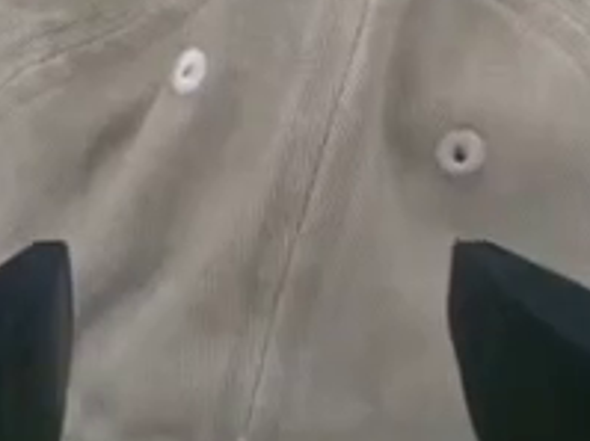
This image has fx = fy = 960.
Query: Find the difference in distance from the camera, the spot at (x=93, y=152) versus the spot at (x=517, y=321). Tell me briefly.
Result: I'd say 9.2 cm.
Query: Find the difference in distance from the camera, the spot at (x=158, y=19) versus the spot at (x=7, y=288). Tell me briefly.
Result: I'd say 9.5 cm.
Query: Find the difference in distance from the camera, the spot at (x=458, y=167) versus the spot at (x=45, y=276). Tell me briefly.
Result: I'd say 8.1 cm.
Query: The spot at (x=372, y=199) closer than 10 cm to the lens?
Result: Nope.
